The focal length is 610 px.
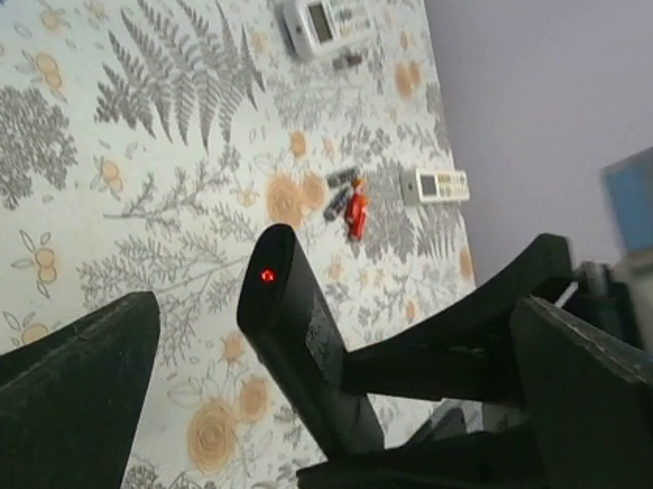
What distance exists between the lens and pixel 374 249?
55.9cm

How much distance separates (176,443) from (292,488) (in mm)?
114

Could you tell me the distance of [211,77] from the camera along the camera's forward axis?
0.402 m

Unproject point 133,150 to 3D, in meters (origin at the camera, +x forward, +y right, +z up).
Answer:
(0.339, -0.107, 0.052)

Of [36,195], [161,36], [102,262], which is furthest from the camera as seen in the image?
[161,36]

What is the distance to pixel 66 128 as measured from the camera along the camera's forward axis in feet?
1.001

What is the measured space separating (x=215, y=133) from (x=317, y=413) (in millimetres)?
245

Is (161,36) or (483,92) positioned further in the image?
(483,92)

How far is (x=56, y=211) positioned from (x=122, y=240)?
40 millimetres

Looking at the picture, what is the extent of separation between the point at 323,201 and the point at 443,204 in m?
0.261

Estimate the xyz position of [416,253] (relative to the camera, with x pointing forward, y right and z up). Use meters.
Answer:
(0.635, 0.094, -0.009)

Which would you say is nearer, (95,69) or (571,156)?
(95,69)

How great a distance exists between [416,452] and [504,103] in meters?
0.637

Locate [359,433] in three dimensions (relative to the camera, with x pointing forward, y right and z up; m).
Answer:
(0.241, 0.013, -0.074)

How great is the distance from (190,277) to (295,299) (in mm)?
201

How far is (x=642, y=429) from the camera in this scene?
0.280 ft

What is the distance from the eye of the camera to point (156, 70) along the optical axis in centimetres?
36.1

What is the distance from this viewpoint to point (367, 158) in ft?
1.867

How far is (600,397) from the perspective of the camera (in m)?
0.099

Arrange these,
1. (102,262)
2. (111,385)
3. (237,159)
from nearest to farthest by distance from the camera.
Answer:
(111,385) < (102,262) < (237,159)

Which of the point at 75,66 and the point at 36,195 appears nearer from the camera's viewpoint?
the point at 36,195

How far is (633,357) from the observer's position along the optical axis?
99mm

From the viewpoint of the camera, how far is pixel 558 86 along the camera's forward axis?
72.8 cm
